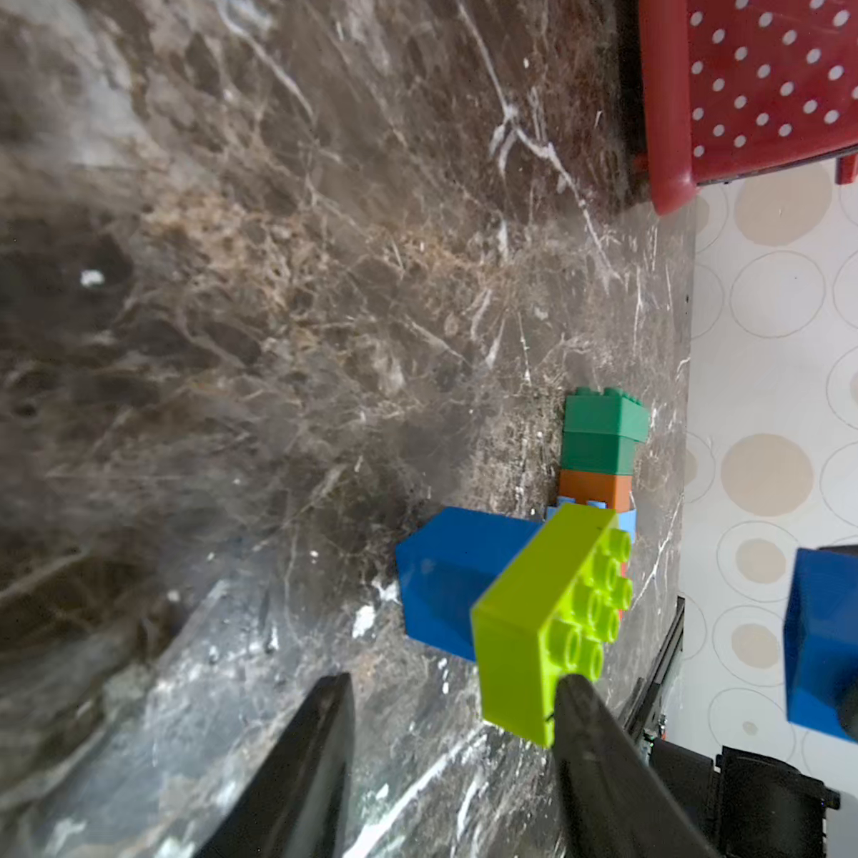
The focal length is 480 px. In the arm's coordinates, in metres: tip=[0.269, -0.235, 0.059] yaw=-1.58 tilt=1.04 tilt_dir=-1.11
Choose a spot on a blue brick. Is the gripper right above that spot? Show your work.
Blue brick: pixel (437, 588)
Where the gripper would land: (290, 636)
Gap right in the image: about 0.042 m
Gap up in the image: about 0.001 m
Image right, in the arm's axes = (cos(yaw), sin(yaw)) = (cos(-1.58), sin(-1.58)) = (-0.009, -1.000)
Image up, in the arm's axes = (-sin(yaw), cos(yaw)) = (1.000, -0.009)
Move = gap right * image right + gap up * image up = 0.042 * (-0.009, -1.000) + 0.001 * (1.000, -0.009) = (0.001, -0.042) m
Target = tip + move = (0.269, -0.235) + (0.001, -0.042) = (0.270, -0.277) m
Distance to move = sqrt(0.001^2 + (-0.042)^2) = 0.042 m
Lined up (within 0.02 m)? 0.042 >= 0.02, so no
